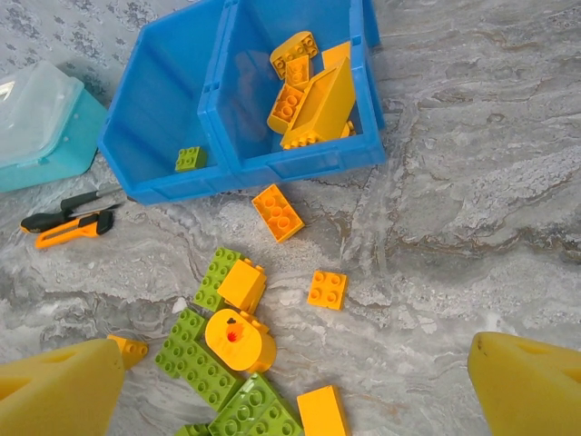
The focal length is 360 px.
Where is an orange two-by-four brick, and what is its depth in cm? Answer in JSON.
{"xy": [279, 215], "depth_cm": 36.4}
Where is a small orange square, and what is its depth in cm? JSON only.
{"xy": [329, 285], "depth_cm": 32.1}
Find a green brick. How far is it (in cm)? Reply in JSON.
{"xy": [209, 299], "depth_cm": 35.4}
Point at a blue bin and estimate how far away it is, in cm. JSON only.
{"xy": [178, 108], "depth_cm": 51.8}
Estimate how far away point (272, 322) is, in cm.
33.9
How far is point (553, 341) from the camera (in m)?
0.25
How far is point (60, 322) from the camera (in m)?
0.46
